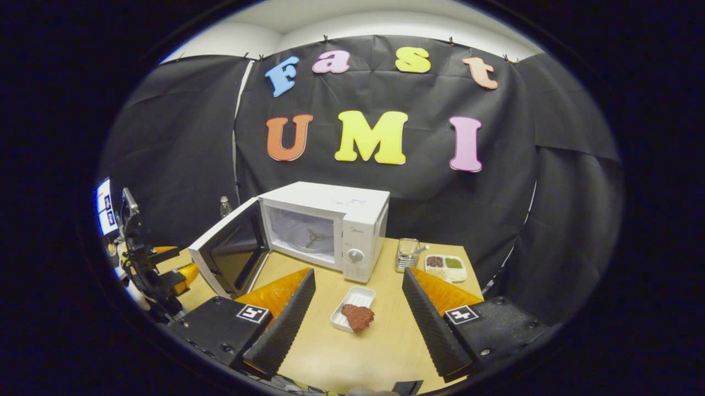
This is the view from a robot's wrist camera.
Q: Guess how far the spot at (428, 282) is from the lens. Use centimeters.
A: Approximately 11 cm
Q: Estimate the camera's range to the spot at (301, 170). Use centimeters.
A: Approximately 93 cm
Q: what is distance of the spot at (481, 229) to the camera
Use centimeters.
A: Approximately 72 cm
Q: What's the camera's distance to the spot at (391, 85) in centimeters?
A: Approximately 69 cm
Q: Tell me how far into the scene the spot at (323, 265) sits, measured from the camera. Use centimeters.
A: Approximately 56 cm
Q: What's the z-distance of the spot at (386, 181) from the camera in centimeters?
A: Approximately 83 cm
Q: What's the distance from my viewpoint to the spot at (425, 139) in centimeters?
A: Approximately 73 cm
Q: How far are the spot at (391, 85) and the spot at (301, 170) from each other in centimeters?
A: Approximately 72 cm
